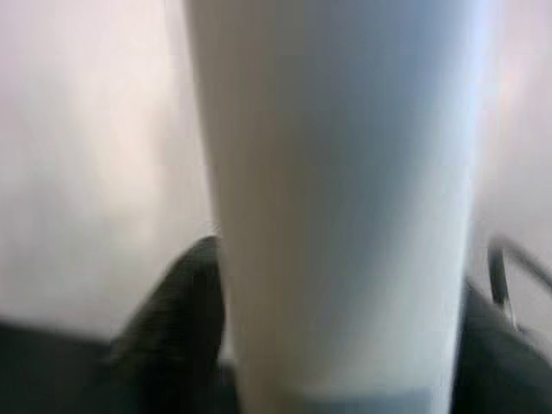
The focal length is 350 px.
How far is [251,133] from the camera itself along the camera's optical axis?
6.8cm

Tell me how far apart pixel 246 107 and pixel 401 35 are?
0.030 metres

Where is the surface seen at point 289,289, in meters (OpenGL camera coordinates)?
(0.002, -0.014, -0.062)

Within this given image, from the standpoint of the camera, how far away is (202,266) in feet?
0.236

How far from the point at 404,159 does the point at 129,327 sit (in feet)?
0.195

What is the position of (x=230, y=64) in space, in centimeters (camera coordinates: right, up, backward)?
(-1.0, 3.0, -7.3)

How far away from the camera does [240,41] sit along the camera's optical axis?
0.222ft

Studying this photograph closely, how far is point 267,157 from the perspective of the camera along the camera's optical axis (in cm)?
6.1

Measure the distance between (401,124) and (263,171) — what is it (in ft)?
0.079

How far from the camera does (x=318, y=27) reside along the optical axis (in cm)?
5.0

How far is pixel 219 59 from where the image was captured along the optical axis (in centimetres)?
7.5

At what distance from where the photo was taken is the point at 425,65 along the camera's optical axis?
0.223ft

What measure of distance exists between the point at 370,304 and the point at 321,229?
15mm

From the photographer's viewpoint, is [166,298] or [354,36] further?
[166,298]

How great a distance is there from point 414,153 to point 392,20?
0.066ft

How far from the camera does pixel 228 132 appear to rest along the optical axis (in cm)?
8.0

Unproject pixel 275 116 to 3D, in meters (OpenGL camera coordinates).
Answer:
(-0.001, 0.015, -0.057)

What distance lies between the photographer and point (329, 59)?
5.0cm
